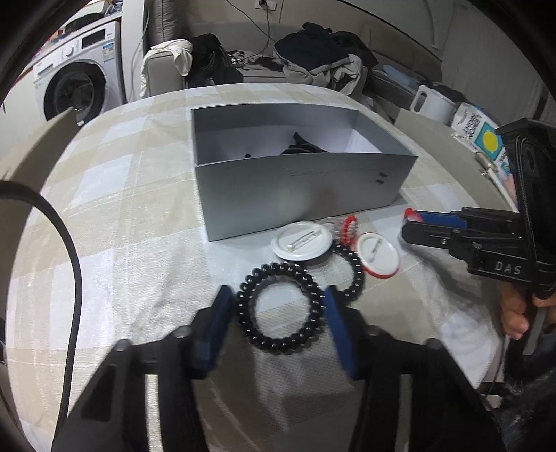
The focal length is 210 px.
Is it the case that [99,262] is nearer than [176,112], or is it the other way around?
[99,262]

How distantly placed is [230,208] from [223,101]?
12.60 inches

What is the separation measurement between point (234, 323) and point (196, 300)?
2.8 cm

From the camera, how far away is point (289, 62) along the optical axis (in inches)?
36.25

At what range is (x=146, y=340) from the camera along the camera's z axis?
9.9 cm

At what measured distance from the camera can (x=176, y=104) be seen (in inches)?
12.51

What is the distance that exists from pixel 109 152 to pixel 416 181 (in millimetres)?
427

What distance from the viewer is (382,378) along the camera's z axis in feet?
0.165

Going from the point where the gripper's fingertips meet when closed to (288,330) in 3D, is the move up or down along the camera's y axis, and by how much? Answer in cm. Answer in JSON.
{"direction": "down", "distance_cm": 2.0}

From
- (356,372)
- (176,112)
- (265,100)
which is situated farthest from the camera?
(265,100)

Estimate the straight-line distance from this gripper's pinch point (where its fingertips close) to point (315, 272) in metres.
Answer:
0.031

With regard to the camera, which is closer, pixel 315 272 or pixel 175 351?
pixel 175 351

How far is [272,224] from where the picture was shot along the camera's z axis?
15.7 centimetres

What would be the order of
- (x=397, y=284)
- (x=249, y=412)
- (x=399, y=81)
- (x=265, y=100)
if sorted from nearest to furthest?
(x=249, y=412), (x=397, y=284), (x=265, y=100), (x=399, y=81)

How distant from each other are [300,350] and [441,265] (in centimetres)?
15.9

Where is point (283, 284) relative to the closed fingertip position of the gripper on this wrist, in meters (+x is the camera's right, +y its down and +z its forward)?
(0.004, -0.005, 0.005)

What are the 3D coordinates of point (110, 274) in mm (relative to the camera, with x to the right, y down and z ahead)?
(-121, 27, 118)

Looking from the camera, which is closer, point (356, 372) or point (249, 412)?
point (356, 372)

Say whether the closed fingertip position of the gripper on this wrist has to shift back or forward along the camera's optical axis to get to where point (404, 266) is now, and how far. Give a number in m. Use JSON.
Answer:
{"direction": "forward", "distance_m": 0.026}

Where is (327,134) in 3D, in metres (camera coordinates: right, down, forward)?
(0.057, -0.116, 0.218)

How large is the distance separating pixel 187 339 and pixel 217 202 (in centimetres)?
7.9

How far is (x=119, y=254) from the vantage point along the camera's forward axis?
12.9 cm

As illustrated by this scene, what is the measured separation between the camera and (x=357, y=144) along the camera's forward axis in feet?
0.728

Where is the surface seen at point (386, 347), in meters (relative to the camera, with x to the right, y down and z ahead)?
(0.040, 0.040, 0.064)

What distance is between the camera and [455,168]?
292 mm

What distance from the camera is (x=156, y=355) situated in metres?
0.060

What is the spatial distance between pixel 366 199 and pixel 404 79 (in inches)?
85.77
